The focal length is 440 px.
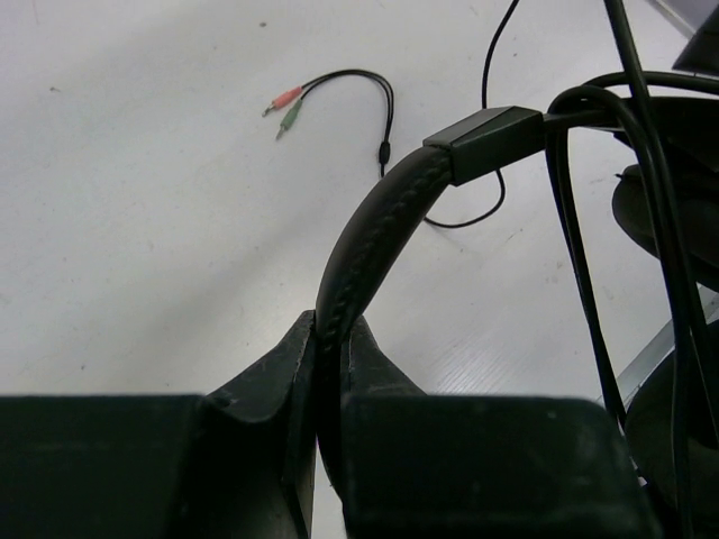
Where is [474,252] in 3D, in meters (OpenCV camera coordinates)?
(0.114, -0.020, 0.408)

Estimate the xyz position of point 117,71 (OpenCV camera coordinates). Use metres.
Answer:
(-0.222, -0.192, 0.414)

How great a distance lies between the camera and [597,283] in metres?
0.412

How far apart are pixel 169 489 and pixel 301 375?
0.182 ft

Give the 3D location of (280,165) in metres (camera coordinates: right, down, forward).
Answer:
(-0.066, -0.100, 0.408)

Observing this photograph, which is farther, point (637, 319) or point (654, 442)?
point (637, 319)

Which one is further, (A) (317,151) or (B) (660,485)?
(A) (317,151)

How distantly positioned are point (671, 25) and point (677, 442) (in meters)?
0.570

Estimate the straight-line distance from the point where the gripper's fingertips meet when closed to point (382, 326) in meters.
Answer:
0.235

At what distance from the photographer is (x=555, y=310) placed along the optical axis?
402mm

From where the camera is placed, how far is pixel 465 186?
424mm

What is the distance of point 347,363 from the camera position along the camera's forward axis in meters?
0.096

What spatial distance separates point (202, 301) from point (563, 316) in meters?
0.320

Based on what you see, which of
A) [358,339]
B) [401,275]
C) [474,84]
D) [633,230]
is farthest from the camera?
[474,84]

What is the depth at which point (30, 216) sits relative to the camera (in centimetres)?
37.0

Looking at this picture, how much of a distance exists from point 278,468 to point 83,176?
1.345 feet

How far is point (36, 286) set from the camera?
356 millimetres

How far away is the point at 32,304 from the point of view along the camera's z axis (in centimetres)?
35.3

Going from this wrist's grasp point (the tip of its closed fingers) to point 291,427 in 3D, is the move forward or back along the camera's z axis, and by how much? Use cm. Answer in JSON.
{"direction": "back", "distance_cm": 7.7}

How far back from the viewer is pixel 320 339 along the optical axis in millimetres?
115

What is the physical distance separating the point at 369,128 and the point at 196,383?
0.280m

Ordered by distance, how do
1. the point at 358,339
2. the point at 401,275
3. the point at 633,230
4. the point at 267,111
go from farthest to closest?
the point at 267,111
the point at 401,275
the point at 633,230
the point at 358,339

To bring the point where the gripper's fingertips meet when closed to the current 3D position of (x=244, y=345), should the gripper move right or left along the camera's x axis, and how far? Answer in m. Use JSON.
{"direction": "left", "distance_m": 0.083}

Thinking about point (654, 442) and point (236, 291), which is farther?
point (236, 291)

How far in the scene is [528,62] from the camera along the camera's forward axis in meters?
0.471

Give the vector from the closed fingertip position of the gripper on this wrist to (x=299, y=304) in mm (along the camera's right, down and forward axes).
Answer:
(-39, 10, 228)

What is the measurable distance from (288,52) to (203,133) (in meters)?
0.122
